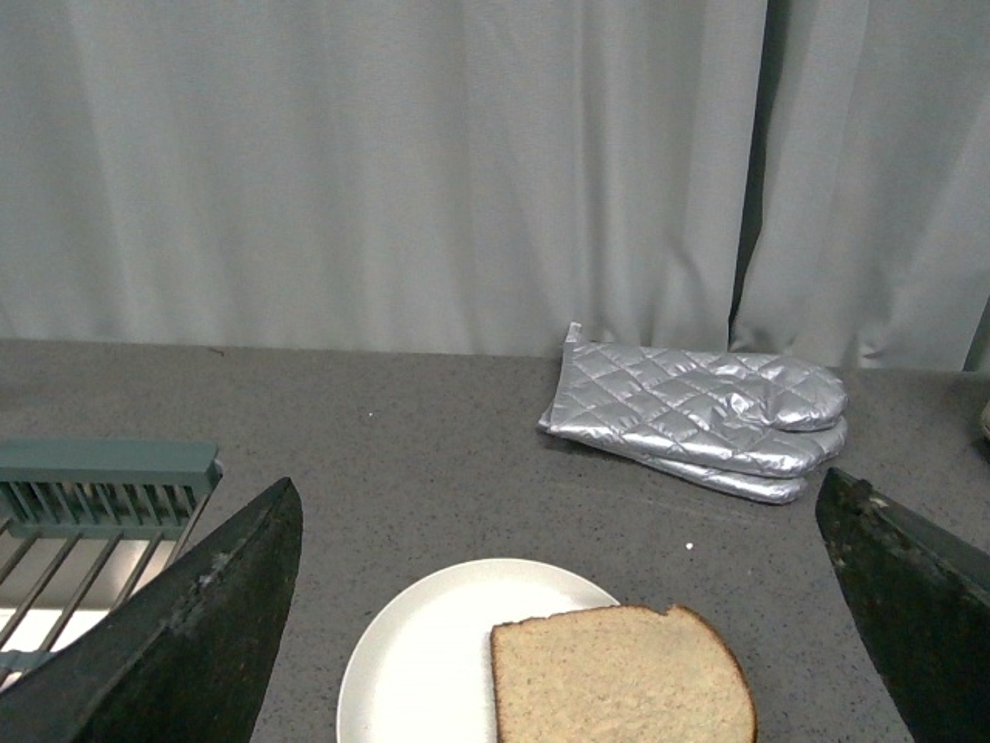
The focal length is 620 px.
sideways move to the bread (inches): 2.8 right
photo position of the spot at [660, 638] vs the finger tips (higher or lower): lower
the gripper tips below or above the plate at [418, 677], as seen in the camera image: above
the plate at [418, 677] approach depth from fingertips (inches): 5.9
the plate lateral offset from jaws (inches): 2.2 left
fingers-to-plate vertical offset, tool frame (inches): 10.5 down
